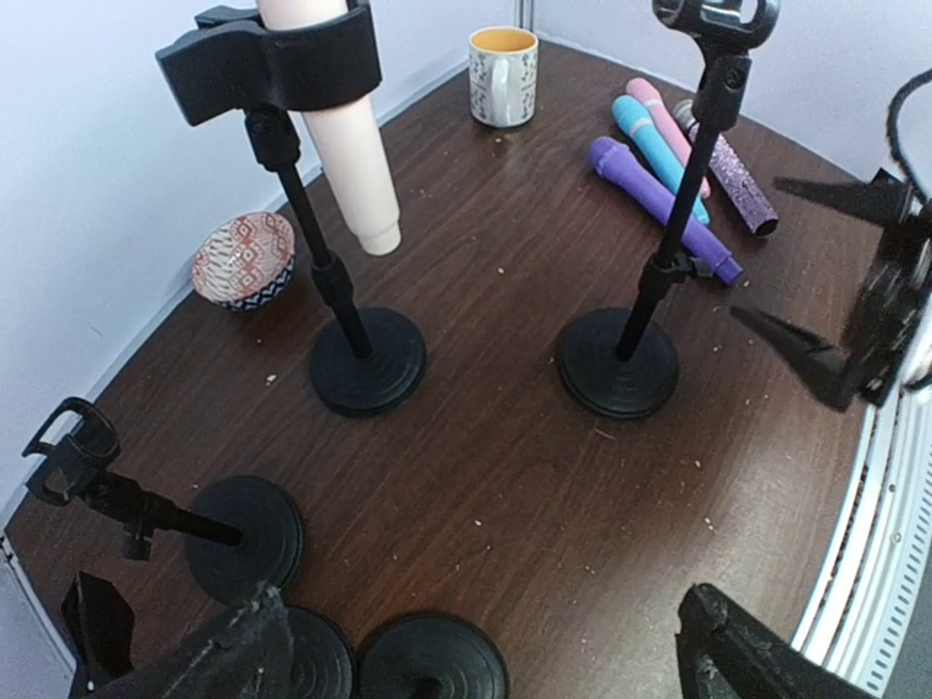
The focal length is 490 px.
<question>Is the gripper's left side, from the camera's view, the side facing the cream microphone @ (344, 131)? Answer in JSON.</question>
<answer>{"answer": "yes"}</answer>
<question>With pixel x increasing to the right, is the image centre's x minus the stand @ (626, 377)'s x-coordinate positive or negative? Answer in JSON.</question>
<answer>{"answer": "negative"}</answer>
